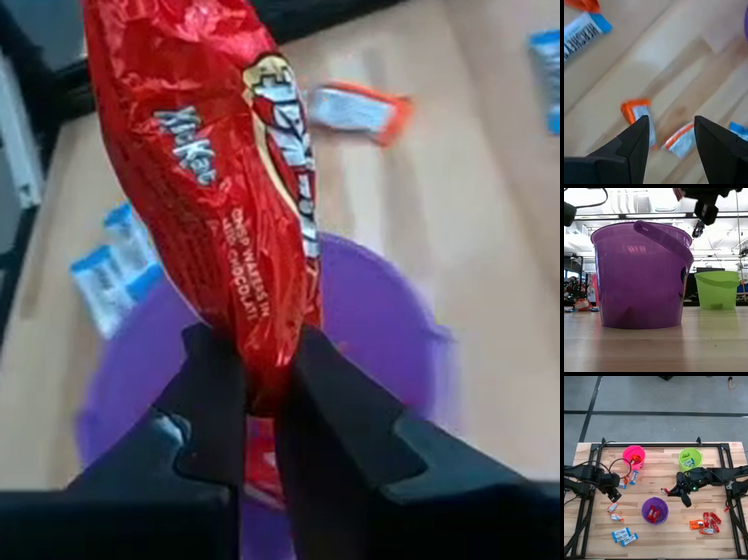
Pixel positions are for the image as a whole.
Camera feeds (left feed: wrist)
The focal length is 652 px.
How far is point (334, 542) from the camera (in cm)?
7.2
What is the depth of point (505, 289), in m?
0.350
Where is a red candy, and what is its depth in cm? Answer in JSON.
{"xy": [210, 114], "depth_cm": 10.1}
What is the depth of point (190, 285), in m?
0.103
